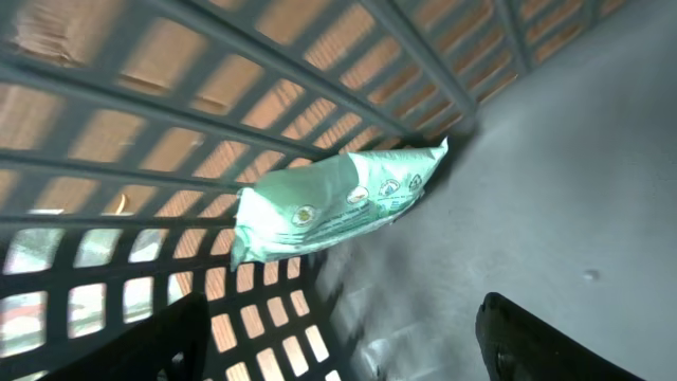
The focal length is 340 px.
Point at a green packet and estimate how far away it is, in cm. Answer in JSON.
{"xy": [315, 204], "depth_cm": 17.0}
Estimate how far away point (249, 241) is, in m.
0.188
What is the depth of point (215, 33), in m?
0.097
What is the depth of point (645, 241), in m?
0.181
